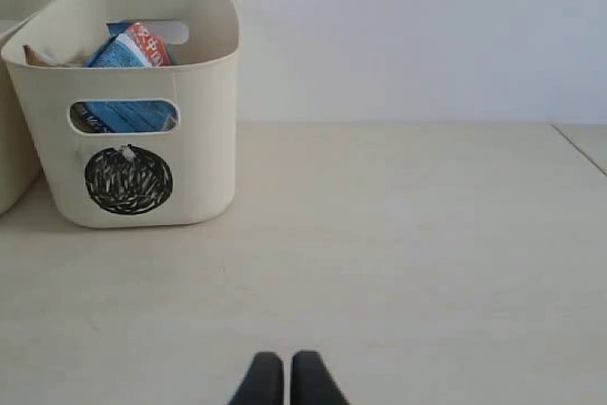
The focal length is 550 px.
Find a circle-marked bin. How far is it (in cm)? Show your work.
Pixel: (176, 171)
Opposite edges: (24, 113), (235, 113)
Size in pixels = 235 − 24 = 211 px
Physical size ≈ 15.7 cm
Depth = focal length × physical size / size in pixels = 550 × 15.7 / 211 = 40.9 cm
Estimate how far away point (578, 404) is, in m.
0.33
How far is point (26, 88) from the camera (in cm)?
39.3
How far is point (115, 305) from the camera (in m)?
0.39
